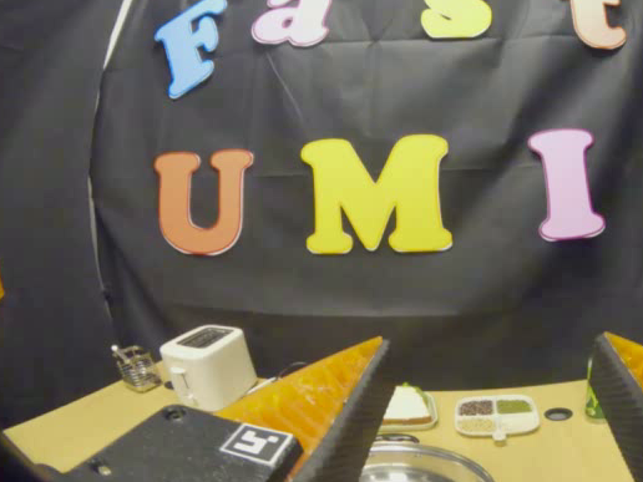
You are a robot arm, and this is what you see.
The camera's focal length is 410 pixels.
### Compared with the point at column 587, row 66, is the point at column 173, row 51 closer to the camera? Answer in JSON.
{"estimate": false}

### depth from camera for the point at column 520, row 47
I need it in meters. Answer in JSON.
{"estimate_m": 0.820}

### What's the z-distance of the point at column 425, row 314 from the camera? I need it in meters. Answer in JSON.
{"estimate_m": 0.947}

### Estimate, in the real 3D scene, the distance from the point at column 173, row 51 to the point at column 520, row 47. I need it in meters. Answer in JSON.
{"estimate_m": 1.003}

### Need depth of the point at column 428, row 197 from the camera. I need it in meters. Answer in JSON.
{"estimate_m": 0.929}

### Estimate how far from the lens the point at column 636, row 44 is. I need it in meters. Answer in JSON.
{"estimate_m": 0.693}

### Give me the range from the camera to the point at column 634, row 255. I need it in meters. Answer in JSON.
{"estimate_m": 0.759}

